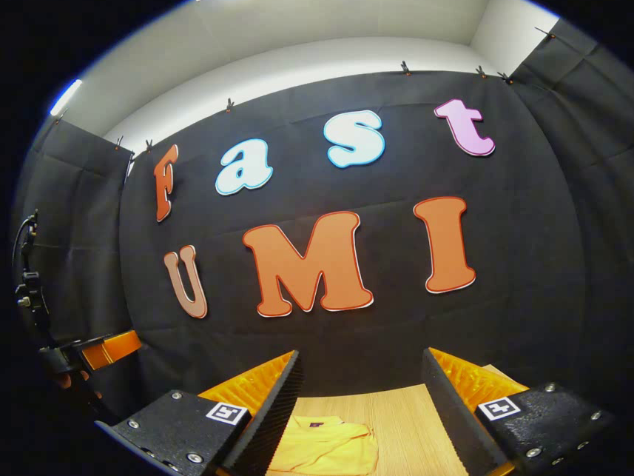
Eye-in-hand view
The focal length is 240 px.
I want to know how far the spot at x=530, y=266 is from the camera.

534mm.

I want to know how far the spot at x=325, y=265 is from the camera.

642mm.

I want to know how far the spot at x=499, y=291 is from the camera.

557mm.

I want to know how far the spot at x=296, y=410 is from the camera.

576mm.

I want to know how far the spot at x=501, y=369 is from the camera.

541mm.

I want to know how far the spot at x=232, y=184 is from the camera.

719mm.

